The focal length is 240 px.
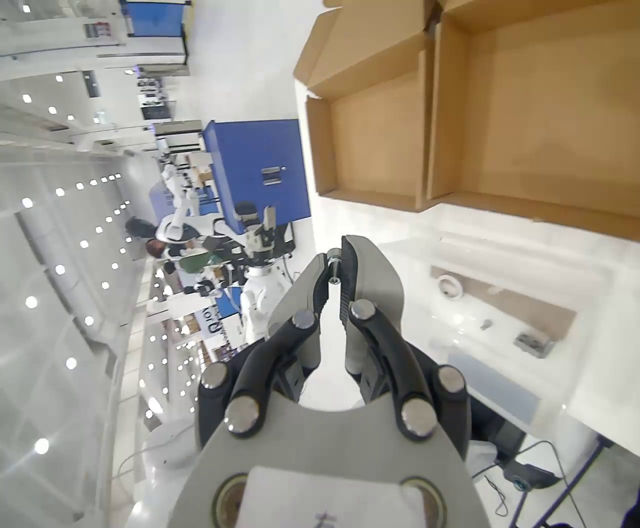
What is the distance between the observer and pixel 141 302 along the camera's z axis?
216.16 inches

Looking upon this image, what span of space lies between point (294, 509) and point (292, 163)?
64.79 inches

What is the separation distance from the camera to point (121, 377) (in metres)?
4.326

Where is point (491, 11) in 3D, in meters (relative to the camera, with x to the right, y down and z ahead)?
(0.173, -0.262, 0.238)

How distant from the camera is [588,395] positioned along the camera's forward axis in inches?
11.67

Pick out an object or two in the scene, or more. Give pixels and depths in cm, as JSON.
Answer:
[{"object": "small metal screw", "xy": [334, 269], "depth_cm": 12.4}, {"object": "tiny screw", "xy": [483, 325], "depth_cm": 40.5}]

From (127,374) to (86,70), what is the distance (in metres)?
6.055

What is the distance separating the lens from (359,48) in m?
0.380

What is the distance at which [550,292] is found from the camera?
1.020ft

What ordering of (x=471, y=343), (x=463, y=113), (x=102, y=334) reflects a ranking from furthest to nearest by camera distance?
(x=102, y=334) → (x=471, y=343) → (x=463, y=113)

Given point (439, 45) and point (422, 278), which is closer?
point (439, 45)

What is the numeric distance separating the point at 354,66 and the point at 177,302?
6.210m

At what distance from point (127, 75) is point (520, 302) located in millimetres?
7232

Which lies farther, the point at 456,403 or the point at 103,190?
the point at 103,190

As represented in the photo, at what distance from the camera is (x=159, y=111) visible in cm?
499.4

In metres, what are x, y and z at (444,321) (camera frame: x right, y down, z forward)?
(0.227, 0.135, 0.471)

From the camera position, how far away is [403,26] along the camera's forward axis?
30.4 centimetres

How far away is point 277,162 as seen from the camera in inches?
58.20
